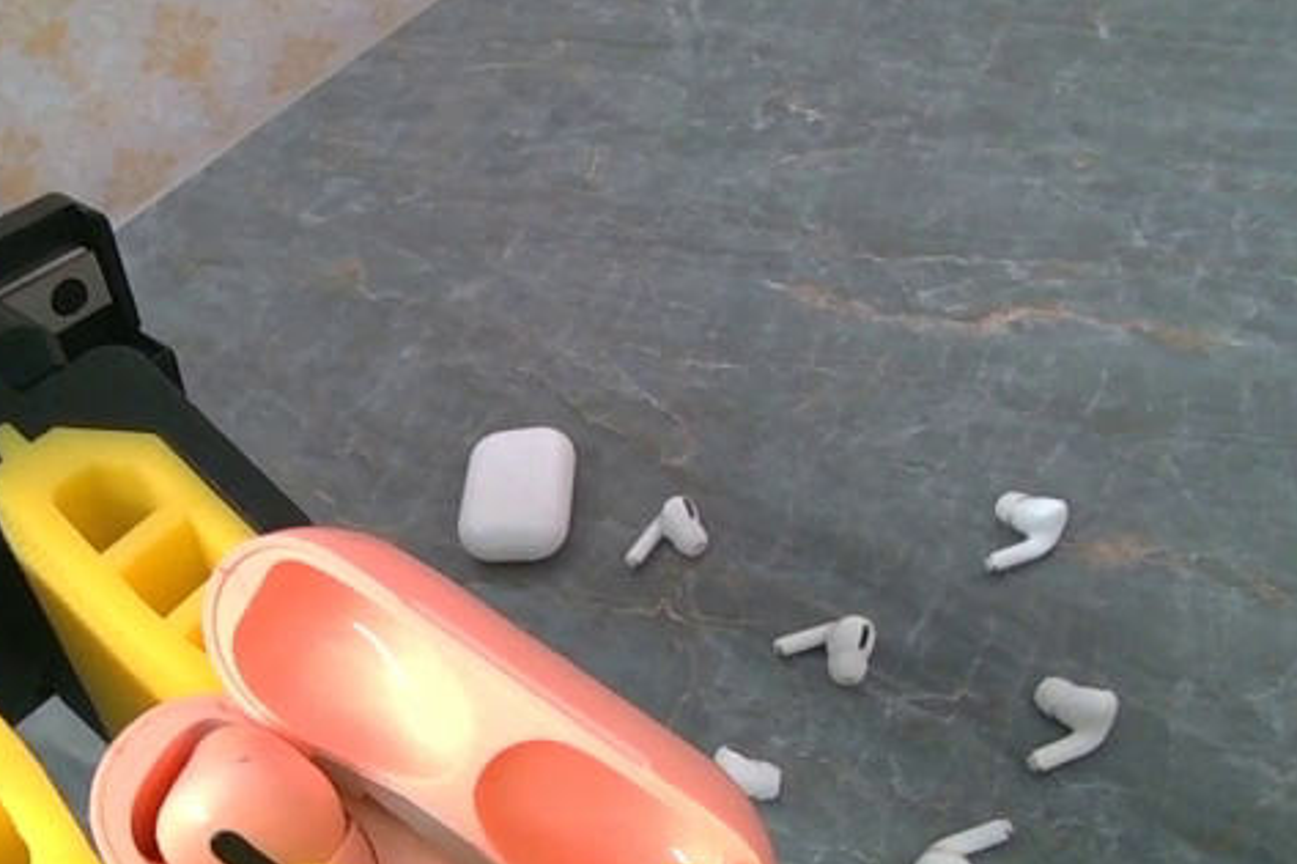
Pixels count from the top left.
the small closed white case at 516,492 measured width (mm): 44
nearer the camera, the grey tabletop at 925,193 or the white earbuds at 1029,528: white earbuds
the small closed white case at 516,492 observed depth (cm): 42
